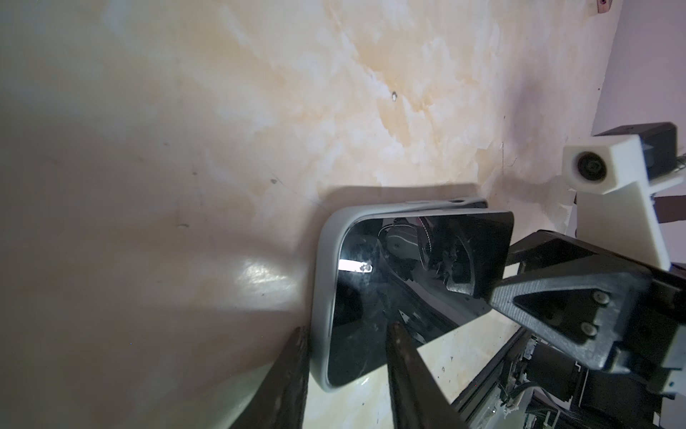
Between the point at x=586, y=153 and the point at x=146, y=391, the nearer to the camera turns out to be the point at x=146, y=391.
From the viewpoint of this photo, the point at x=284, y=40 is 7.2cm away.
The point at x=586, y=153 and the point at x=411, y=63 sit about 14.5cm from each other.
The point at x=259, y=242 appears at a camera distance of 7.9cm.
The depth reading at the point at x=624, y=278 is 14.0cm.
